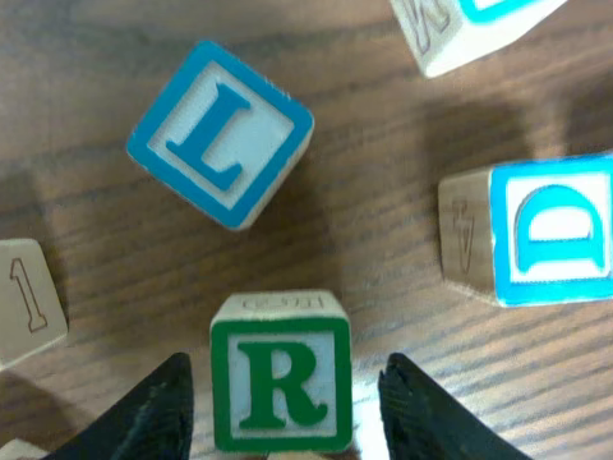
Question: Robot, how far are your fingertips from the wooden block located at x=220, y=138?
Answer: About 5.5 cm

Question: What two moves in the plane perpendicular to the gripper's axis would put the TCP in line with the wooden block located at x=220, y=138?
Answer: Left: 1.3 cm; up: 5.1 cm

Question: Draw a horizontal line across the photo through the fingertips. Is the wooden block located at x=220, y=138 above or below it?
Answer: Above

